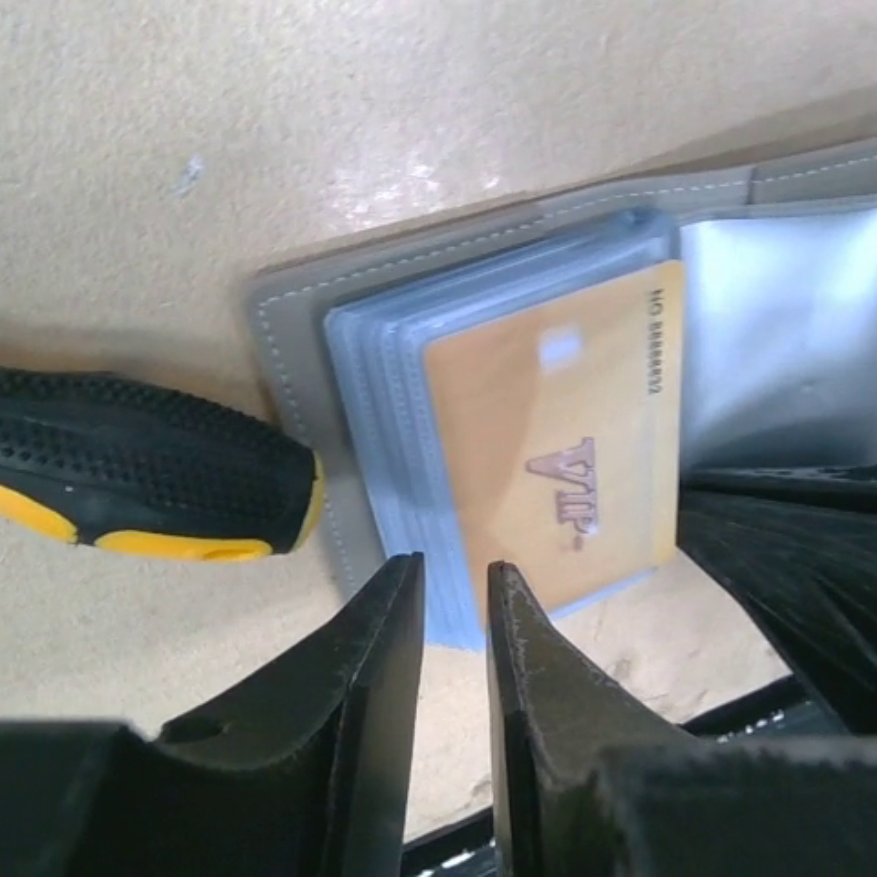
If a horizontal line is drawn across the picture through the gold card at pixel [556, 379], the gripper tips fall below it.
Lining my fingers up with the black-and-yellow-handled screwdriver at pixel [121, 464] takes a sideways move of 5.1 centimeters left.
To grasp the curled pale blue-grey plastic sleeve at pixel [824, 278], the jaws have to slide right.
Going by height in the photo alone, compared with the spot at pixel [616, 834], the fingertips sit higher.
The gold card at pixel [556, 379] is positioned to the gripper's right.
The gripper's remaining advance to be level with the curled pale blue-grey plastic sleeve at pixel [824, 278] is 5.9 centimeters.
